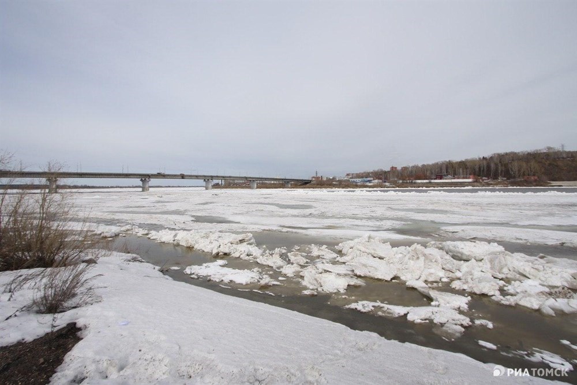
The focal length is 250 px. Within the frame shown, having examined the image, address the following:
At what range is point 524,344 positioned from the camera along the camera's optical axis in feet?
12.9

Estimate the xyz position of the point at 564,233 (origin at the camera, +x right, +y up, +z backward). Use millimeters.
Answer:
(12941, -1924, -11805)

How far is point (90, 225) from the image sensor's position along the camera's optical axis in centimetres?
1269

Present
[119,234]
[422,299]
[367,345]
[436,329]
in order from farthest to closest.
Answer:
[119,234]
[422,299]
[436,329]
[367,345]

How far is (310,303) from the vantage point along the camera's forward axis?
5.29 meters

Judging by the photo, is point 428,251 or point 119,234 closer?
point 428,251

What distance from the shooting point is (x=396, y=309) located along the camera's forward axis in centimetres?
497

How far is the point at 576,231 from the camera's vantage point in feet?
40.5

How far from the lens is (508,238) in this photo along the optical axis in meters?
11.0

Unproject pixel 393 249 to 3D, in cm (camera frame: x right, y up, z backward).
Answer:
(341, -186, -817)

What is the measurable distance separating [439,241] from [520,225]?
7526 millimetres

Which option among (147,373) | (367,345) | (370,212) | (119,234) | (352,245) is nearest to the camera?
(147,373)

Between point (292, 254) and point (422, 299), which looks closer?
point (422, 299)

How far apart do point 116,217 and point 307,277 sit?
17.7 metres

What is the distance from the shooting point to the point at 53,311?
3.29 m

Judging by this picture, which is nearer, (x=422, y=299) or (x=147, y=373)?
(x=147, y=373)

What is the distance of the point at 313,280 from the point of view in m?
6.41

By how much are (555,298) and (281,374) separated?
6388 mm

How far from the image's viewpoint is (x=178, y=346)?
279 cm

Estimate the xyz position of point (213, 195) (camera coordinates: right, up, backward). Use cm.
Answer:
(-1431, -55, -4775)

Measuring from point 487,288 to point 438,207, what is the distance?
63.5 feet

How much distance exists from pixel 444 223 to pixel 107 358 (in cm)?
1683

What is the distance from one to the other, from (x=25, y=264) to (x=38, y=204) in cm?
128
